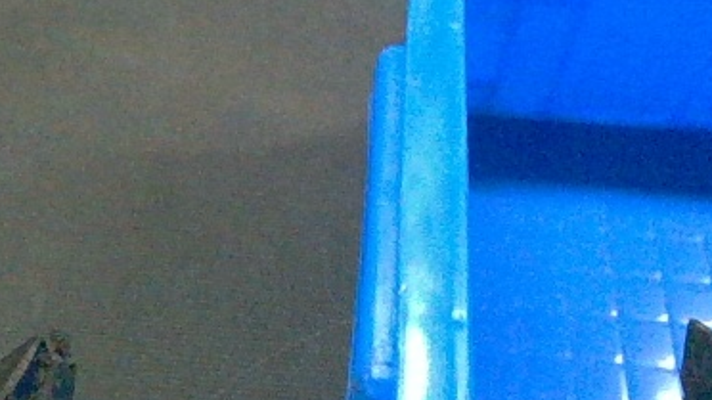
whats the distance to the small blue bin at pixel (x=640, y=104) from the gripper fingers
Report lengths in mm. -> About 319 millimeters
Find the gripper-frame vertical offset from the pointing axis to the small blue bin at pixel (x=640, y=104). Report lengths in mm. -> Down 83 millimeters
